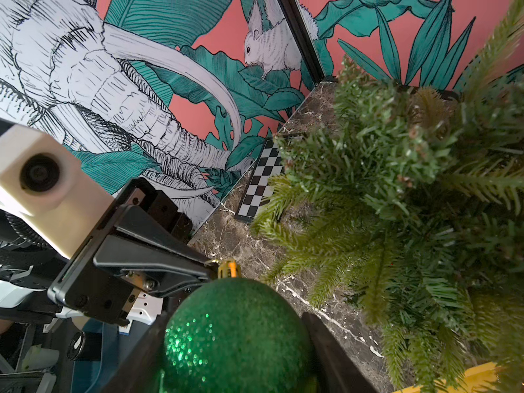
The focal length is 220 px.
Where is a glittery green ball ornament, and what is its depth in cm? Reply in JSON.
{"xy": [238, 337], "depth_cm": 6.5}
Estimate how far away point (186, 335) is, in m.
0.070
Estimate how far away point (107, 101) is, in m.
0.541
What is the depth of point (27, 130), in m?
0.104
